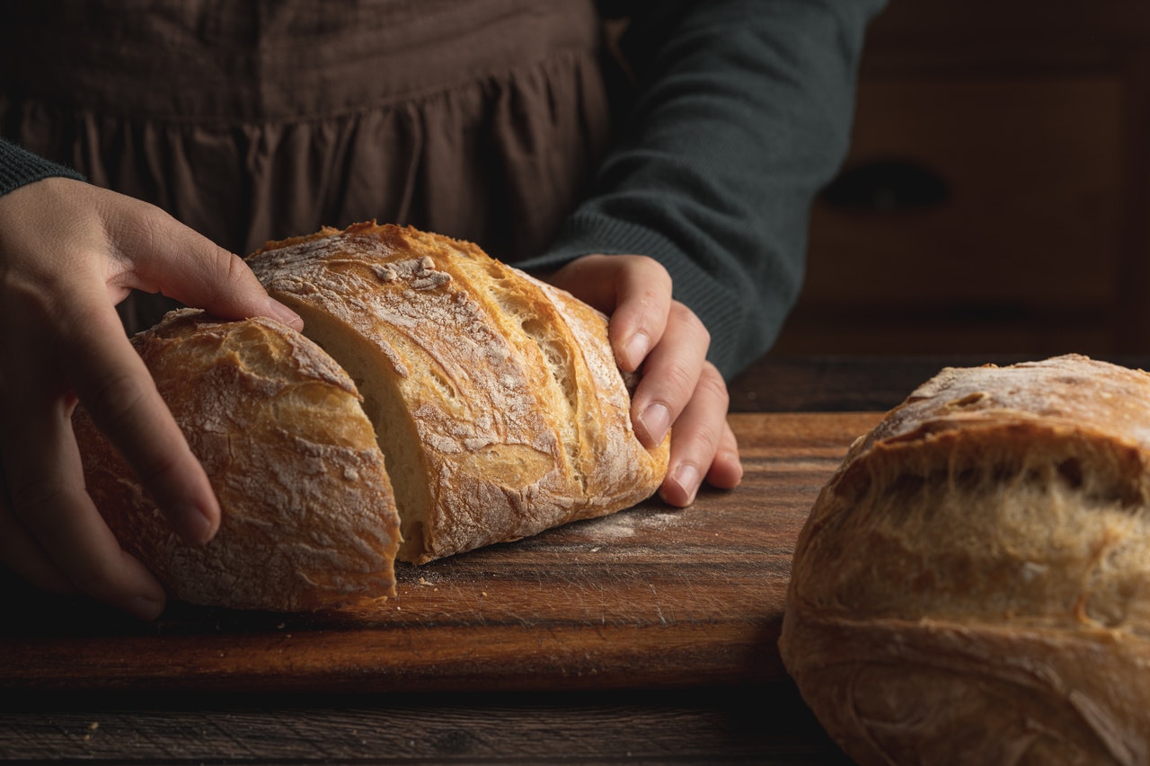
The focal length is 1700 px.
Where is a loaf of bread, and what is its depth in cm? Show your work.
Position in the image: (381, 420)
Edge pixels: (91, 484), (615, 369)
Apparent size = sqrt((615 - 91)^2 + (484 - 369)^2) = 536 px
Physical size ≈ 21.0 cm
Distance = focal length * physical size / apparent size = 1700 * 21.0 / 536 = 66.6 cm
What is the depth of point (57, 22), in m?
0.814
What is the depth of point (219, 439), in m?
0.622
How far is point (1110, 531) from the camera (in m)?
0.535
